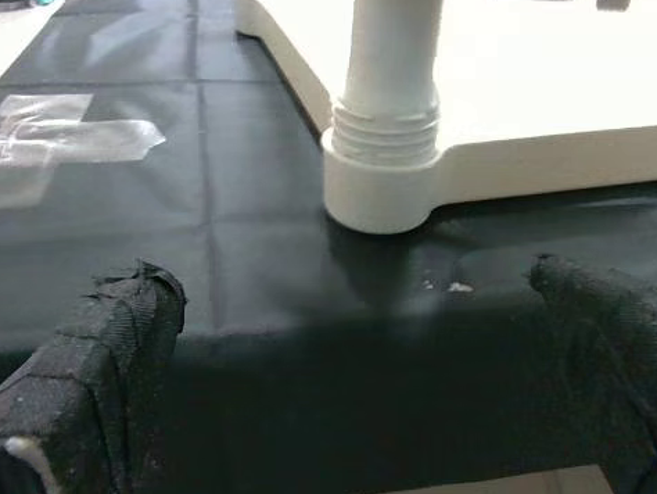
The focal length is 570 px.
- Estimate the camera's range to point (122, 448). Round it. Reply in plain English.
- Point (122, 448) sits about 7 centimeters away.
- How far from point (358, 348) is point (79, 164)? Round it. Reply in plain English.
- 20 centimeters
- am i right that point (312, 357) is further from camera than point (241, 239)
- no
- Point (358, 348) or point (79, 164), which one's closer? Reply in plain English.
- Point (358, 348) is closest.
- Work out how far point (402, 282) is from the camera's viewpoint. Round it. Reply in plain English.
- Somewhere near 24 centimeters.
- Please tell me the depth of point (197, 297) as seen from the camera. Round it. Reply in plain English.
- 23 centimeters, roughly.
